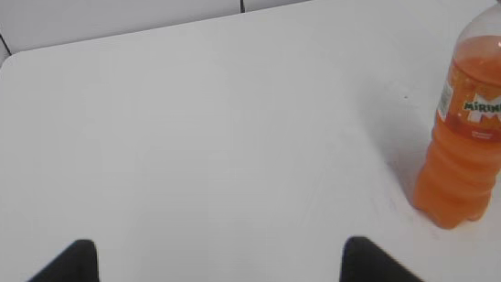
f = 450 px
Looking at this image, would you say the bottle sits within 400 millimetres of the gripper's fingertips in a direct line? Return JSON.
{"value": true}
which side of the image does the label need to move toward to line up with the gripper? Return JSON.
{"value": "left"}
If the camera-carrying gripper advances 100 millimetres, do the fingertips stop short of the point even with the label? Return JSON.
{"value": true}
